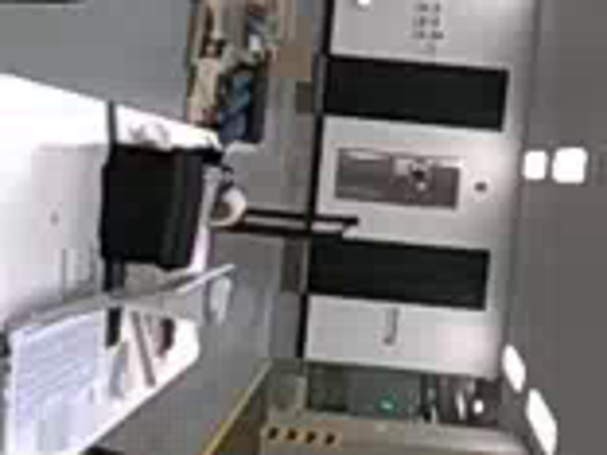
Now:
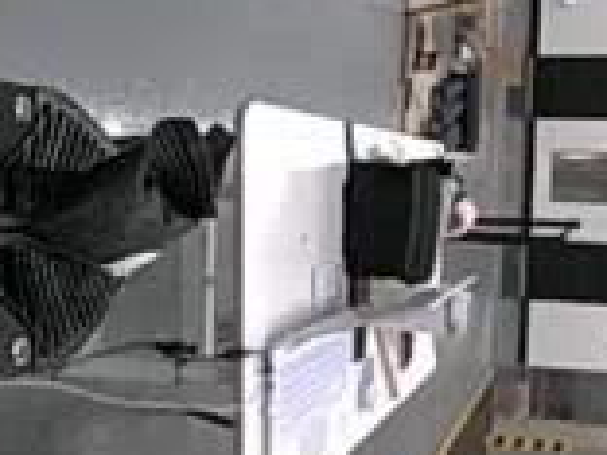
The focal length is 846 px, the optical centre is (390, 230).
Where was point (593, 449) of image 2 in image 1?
[363, 440]
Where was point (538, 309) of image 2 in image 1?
[318, 303]
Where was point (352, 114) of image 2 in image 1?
[123, 96]
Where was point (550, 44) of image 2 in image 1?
[342, 44]
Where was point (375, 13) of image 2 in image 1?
out of view
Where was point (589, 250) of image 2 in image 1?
[367, 247]
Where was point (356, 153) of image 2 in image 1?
[118, 135]
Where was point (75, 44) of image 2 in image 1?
out of view
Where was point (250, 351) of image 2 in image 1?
out of view
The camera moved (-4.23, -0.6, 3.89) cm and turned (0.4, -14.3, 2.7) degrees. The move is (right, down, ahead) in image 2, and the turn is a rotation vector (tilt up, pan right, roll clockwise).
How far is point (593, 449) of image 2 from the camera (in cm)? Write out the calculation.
In image 1: (363, 440)
Lens distortion: small
With the camera's turn undone = (363, 440) rotated by (-0.4, 14.3, -2.7) degrees = (588, 448)
Disparity in x = 588 − 593 = -5 px, too small to triangulate
Depth by eye ≈ 781.0 cm
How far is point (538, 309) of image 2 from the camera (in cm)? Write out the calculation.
In image 1: (318, 303)
Lens distortion: small
With the camera's turn undone = (318, 303) rotated by (-0.4, 14.3, -2.7) degrees = (534, 308)
Disparity in x = 534 − 538 = -4 px, too small to triangulate
Depth by eye ≈ 1006.3 cm
